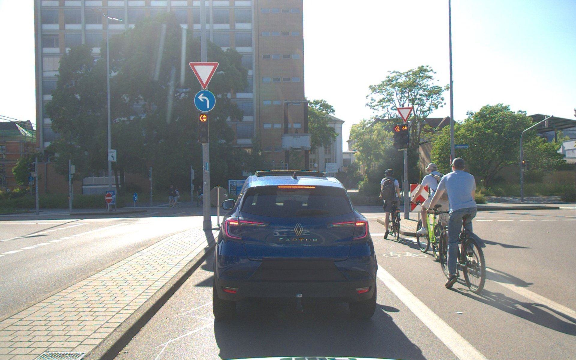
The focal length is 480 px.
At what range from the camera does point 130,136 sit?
160 feet

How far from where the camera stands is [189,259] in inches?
337

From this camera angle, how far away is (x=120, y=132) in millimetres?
48040

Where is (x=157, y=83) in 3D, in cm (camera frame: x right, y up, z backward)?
(-1401, 926, -5019)

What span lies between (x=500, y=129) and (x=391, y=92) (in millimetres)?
32333

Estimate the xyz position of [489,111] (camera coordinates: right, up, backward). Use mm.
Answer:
(18180, 5802, -44783)

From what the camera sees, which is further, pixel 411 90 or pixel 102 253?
pixel 411 90

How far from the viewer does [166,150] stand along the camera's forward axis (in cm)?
5085

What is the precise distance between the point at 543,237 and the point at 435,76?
190 ft

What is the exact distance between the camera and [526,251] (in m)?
10.4

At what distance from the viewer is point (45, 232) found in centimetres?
1646

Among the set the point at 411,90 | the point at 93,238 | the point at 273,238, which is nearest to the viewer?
the point at 273,238

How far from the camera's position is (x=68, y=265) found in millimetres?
9013

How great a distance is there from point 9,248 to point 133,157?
4033cm

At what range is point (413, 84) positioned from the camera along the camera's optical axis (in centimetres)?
6487

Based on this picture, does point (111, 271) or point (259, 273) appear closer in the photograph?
point (259, 273)

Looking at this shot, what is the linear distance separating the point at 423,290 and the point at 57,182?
68071 mm

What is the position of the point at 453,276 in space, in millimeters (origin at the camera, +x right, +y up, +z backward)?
(2307, -1356, -6968)

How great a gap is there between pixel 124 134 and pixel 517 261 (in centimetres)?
4461

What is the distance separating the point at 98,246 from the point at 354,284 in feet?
27.9

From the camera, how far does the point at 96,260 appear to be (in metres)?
9.41

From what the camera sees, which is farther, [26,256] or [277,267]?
[26,256]

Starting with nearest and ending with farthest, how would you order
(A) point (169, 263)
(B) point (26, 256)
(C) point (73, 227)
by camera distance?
(A) point (169, 263)
(B) point (26, 256)
(C) point (73, 227)
